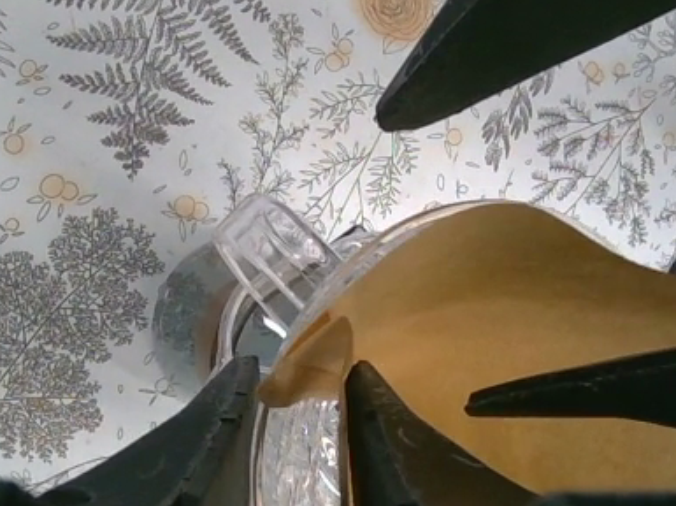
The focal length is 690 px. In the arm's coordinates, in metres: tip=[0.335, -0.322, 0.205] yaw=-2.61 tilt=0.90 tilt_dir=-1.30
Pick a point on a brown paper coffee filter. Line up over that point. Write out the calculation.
Brown paper coffee filter: pixel (501, 294)
Going straight down, the gripper lands at: (181, 322)
Error right in the picture ≈ 0.043 m
Error up in the picture ≈ 0.018 m
Picture right, in the arm's axes = (cos(yaw), sin(yaw)) = (cos(-2.61), sin(-2.61)) = (-0.862, -0.507)
Picture up, in the arm's axes = (-sin(yaw), cos(yaw)) = (0.507, -0.862)
Move = error right × picture right + error up × picture up = 0.043 × (-0.862, -0.507) + 0.018 × (0.507, -0.862) = (-0.028, -0.037) m
New position = tip + move = (0.335, -0.322) + (-0.028, -0.037) = (0.307, -0.359) m
Length of the move = √((-0.028)² + (-0.037)²) = 0.046 m
Already lined up (within 0.02 m)? 0.046 ≥ 0.02, so no
